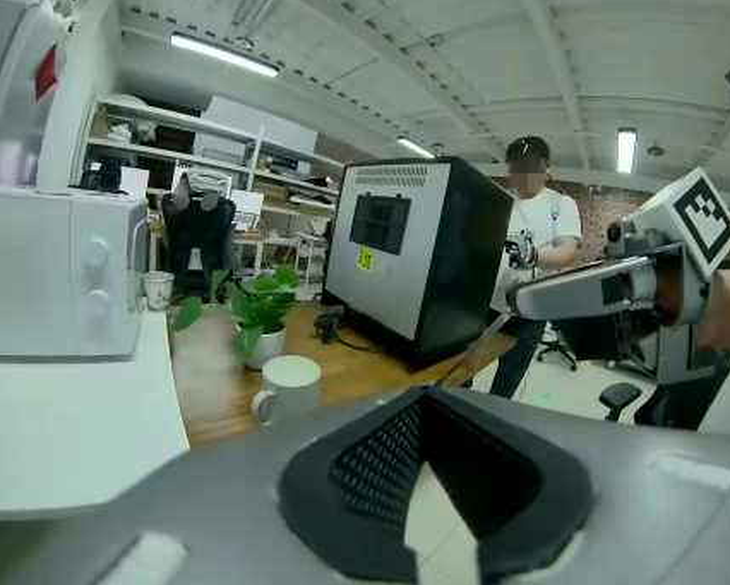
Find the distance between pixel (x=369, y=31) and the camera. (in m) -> 1.778 m
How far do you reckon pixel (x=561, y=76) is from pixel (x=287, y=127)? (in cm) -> 393.6 cm
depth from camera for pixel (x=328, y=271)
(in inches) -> 32.7 in
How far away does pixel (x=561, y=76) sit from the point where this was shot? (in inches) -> 55.3 in
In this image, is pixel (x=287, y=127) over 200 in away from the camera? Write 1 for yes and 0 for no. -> 0
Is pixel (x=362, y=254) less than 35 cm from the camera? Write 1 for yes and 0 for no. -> 0
